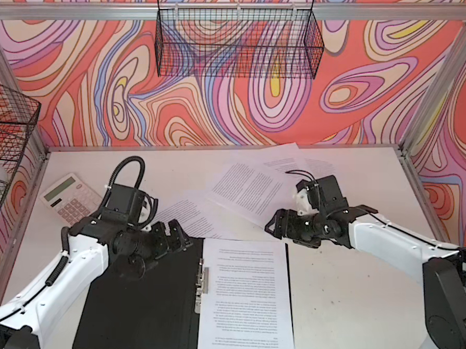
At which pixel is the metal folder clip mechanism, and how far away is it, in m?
(203, 284), 0.921 m
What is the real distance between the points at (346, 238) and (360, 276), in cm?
32.1
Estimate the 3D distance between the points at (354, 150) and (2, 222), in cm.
109.2
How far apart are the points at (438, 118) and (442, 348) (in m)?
0.833
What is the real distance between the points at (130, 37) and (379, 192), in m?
0.831
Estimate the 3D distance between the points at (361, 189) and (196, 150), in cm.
52.6
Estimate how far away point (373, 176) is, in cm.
117.6
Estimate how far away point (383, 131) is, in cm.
125.9
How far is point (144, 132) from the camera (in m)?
1.225
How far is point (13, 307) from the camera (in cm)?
45.6
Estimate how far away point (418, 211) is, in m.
1.097
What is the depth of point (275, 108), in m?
1.179
